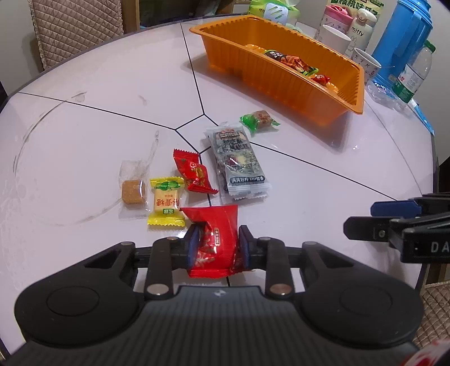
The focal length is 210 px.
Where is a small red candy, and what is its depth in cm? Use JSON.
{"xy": [194, 173], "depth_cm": 18.4}
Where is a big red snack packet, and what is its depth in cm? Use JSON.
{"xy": [218, 242], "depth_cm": 13.9}
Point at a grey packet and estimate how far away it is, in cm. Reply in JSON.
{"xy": [239, 160], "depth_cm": 19.7}
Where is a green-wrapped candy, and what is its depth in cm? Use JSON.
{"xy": [259, 120], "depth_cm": 24.0}
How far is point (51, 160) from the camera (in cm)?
19.5
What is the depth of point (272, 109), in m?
0.281
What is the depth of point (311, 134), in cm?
26.7
